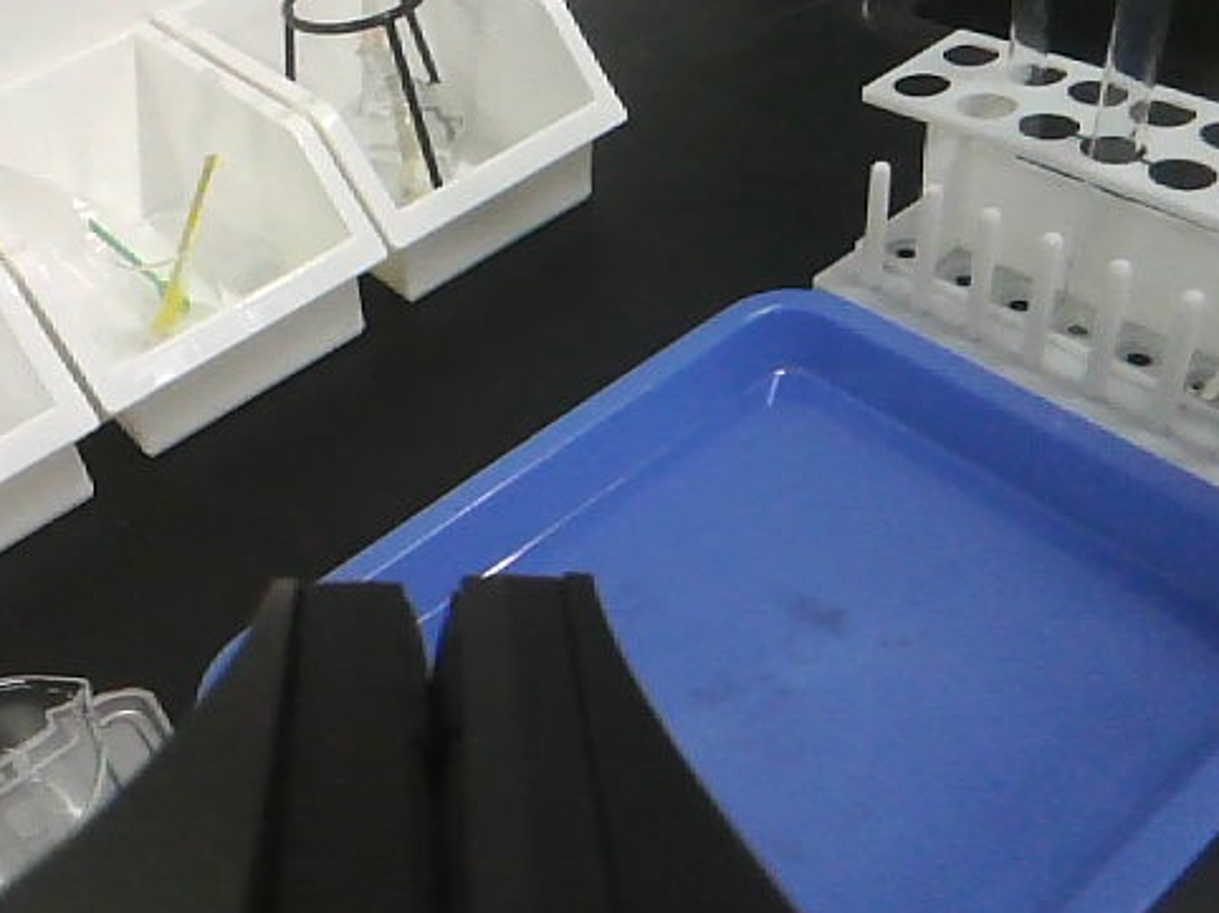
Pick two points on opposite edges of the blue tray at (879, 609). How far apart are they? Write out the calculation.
True size ≈ 25.9 cm
Opposite edges: (604, 392), (1192, 856)
Size in the image = √((1192 - 604)² + (856 - 392)²) = 749 px
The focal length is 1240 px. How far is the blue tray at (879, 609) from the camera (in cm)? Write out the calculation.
Distance from the camera = focal length · true size / size in the image = 1240 · 25.9 / 749 = 42.9 cm
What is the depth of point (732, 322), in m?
0.55
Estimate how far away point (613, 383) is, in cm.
53.6
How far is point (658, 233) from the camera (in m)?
0.67
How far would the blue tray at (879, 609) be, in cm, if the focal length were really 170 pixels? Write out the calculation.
Distance from the camera = focal length · true size / size in the image = 170 · 25.9 / 749 = 5.9 cm
